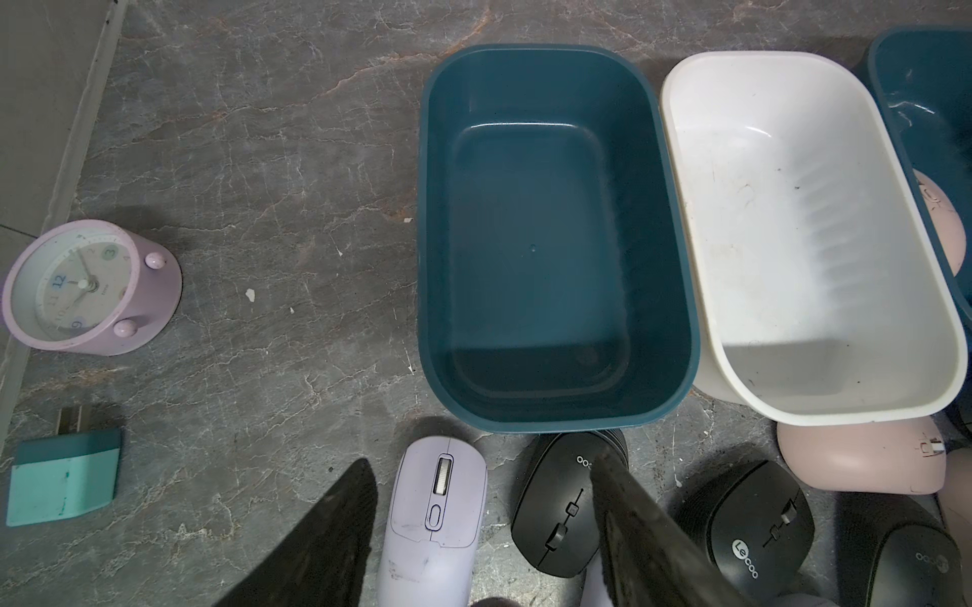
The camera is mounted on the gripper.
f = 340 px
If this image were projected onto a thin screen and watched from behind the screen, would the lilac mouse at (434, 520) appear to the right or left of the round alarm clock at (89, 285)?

left

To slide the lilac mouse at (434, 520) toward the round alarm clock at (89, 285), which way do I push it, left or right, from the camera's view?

left

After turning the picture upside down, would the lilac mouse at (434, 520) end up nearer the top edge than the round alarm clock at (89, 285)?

yes

